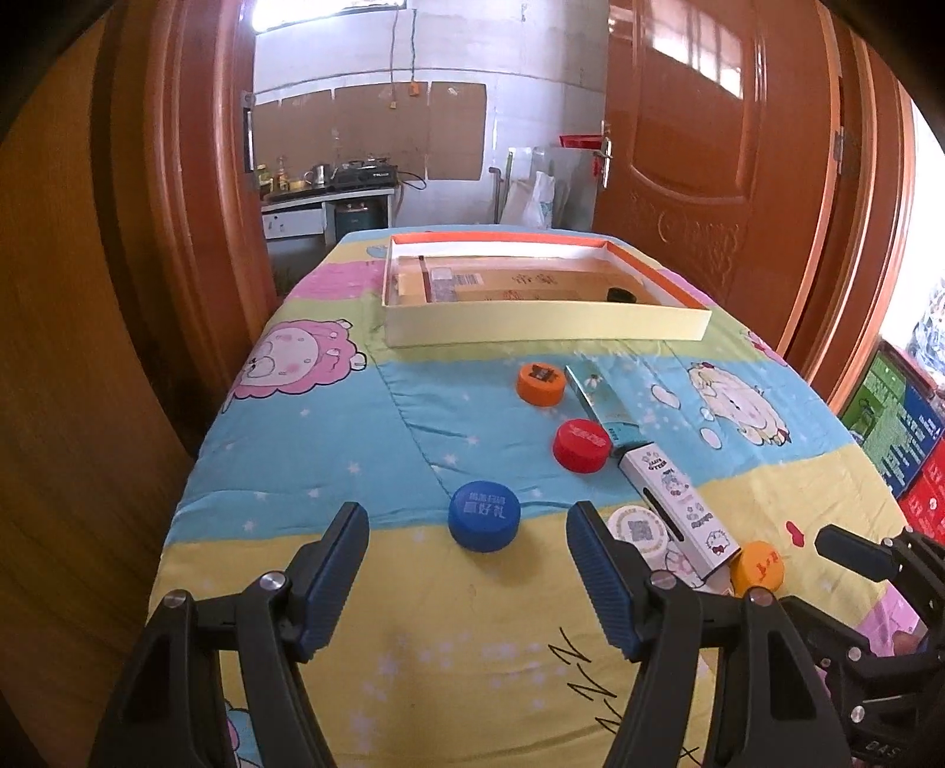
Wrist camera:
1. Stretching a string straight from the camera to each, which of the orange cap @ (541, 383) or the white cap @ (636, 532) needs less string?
The white cap
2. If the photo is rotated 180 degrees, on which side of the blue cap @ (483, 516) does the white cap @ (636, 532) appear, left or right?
Left
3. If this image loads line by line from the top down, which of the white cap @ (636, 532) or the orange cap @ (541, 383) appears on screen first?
The orange cap
